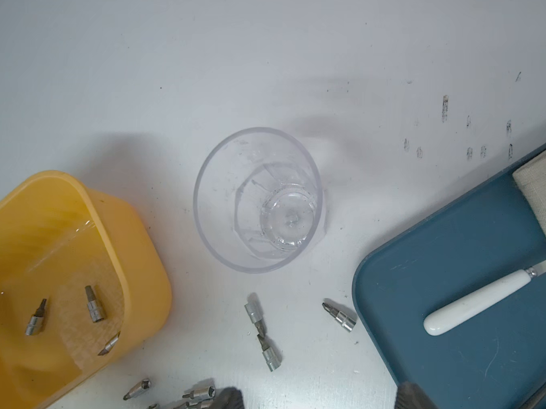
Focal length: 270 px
hmm, the yellow storage box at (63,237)... left of my hand or right?
a) left
b) right
a) left

Distance the end effector must still advance to draw level with the dark-blue board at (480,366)?
a) 9.1 cm
b) 4.9 cm
c) 2.6 cm
d) 1.4 cm
a) 9.1 cm

Does the dark-blue board lie on the left-hand or right-hand side of the gripper?
a) left
b) right
b) right

